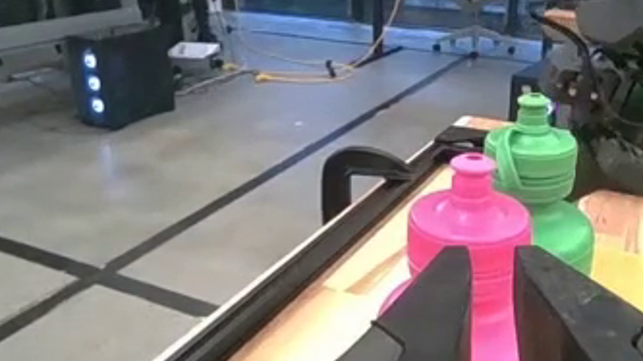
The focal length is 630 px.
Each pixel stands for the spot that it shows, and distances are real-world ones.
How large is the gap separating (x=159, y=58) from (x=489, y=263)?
3797 mm

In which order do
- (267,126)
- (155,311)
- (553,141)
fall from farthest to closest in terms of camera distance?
(267,126) → (155,311) → (553,141)

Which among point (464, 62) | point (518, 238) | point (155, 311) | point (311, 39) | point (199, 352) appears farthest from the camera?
point (311, 39)

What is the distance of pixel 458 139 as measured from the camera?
31.17 inches

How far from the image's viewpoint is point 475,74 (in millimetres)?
4486

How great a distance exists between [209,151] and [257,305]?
288.0 cm

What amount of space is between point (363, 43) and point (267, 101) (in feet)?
4.830

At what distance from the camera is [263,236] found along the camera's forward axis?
8.082ft

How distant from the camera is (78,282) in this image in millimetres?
2242

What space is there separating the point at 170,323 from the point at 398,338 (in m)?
2.004

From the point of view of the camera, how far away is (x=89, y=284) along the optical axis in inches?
88.01

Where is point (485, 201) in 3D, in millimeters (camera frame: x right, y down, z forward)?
(59, 8, 220)

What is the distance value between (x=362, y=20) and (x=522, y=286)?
5.312 metres

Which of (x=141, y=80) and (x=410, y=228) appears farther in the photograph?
(x=141, y=80)

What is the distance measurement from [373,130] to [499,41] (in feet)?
5.848

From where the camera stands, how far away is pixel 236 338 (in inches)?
18.03

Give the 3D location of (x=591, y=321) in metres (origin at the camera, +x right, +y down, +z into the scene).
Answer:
(0.032, 0.017, 0.071)

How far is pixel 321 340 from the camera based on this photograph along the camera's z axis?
1.510ft

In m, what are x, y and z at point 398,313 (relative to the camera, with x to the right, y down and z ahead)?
(0.010, 0.017, 0.078)

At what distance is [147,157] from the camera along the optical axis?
3.296 m

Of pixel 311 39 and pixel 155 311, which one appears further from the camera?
pixel 311 39

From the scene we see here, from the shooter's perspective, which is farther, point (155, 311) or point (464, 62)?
point (464, 62)

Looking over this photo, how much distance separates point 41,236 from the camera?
2571 mm
